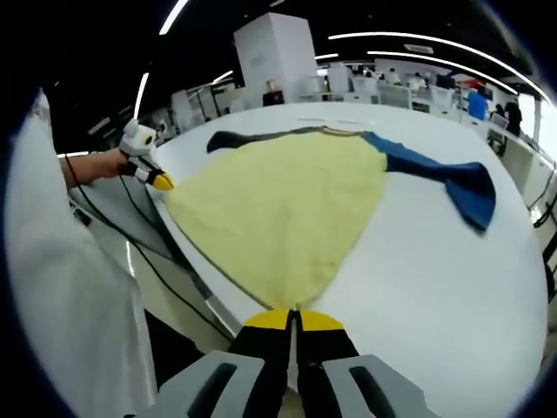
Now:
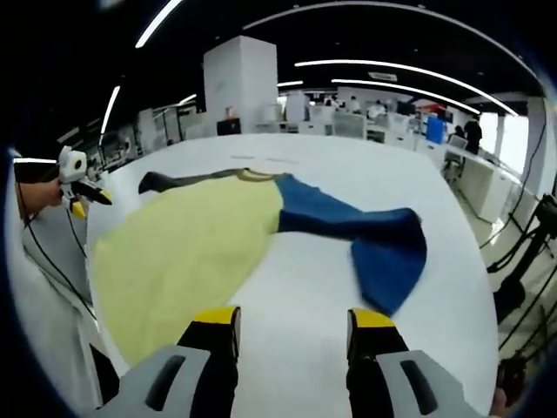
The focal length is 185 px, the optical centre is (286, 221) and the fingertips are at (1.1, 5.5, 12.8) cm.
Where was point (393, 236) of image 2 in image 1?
[471, 181]
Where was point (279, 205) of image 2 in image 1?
[379, 153]
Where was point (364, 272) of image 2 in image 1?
[460, 202]
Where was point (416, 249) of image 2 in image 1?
[487, 192]
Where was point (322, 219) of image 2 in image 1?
[423, 164]
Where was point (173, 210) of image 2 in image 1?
[264, 159]
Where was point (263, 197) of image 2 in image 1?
[359, 146]
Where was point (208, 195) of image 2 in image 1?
[299, 146]
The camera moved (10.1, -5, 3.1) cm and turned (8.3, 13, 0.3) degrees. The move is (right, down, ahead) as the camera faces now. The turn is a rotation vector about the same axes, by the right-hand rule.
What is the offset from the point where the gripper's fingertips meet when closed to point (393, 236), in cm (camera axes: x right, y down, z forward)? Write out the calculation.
In image 1: (471, 181)
Lens distortion: too large to triangulate
Depth by eye: about 20.2 cm
Right of the camera: about 13.3 cm
Down from the camera: about 1.9 cm
From the fingertips = (right, down, depth) - fingertips = (13.3, 1.9, 20.2) - (1.1, 5.5, 12.8) = (12.2, -3.6, 7.4) cm
Between the fingers? no
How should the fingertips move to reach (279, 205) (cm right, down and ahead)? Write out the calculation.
In image 1: (379, 153)
Lens distortion: too large to triangulate
Depth by eye: about 28.1 cm
Right of the camera = (x - centre x) * depth / focal length = (279 - 286) * 28.1 / 185 = -1.1 cm
Down from the camera = (y - centre y) * depth / focal length = (205 - 221) * 28.1 / 185 = -2.4 cm
From the fingertips = (right, down, depth) - fingertips = (-1.1, -2.4, 28.1) - (1.1, 5.5, 12.8) = (-2.2, -7.9, 15.3) cm
Between the fingers? no
